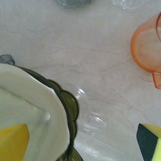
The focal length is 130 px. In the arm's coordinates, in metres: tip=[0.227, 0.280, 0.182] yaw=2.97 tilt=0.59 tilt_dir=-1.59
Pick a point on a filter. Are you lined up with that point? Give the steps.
Filter: at (15, 100)
Spot straight below the gripper: (91, 109)
Error right in the image ≈ -0.057 m
Error up in the image ≈ 0.022 m
Image right, in the arm's axes = (cos(yaw), sin(yaw)) = (cos(2.97), sin(2.97)) = (-0.985, 0.171)
Image up, in the arm's axes = (-sin(yaw), cos(yaw)) = (-0.171, -0.985)
Move = error right × image right + error up × image up = -0.057 × (-0.985, 0.171) + 0.022 × (-0.171, -0.985) = (0.052, -0.031) m
Goal = tip + move = (0.227, 0.280) + (0.052, -0.031) = (0.279, 0.249) m
Length of the move = √(0.052² + (-0.031)²) = 0.061 m
Lined up (within 0.02 m)? 0.061 ≥ 0.02, so no
